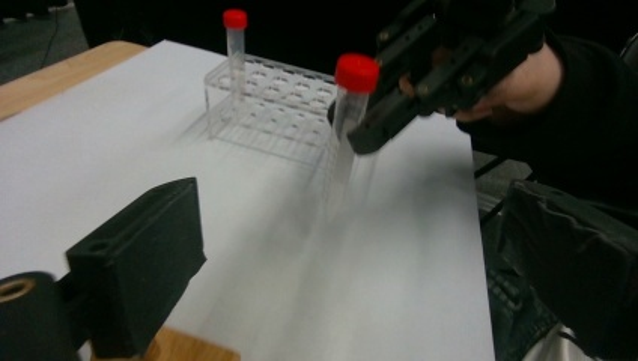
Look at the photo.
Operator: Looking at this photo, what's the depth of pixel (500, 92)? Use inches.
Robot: The depth is 8 in.
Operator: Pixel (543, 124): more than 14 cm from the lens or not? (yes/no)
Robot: Yes
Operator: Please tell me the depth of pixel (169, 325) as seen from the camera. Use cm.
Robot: It's 22 cm away.
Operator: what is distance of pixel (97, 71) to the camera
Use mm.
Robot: 470 mm from the camera.
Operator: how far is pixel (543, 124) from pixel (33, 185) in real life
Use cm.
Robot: The distance is about 42 cm.
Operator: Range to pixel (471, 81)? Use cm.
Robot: Close to 17 cm.
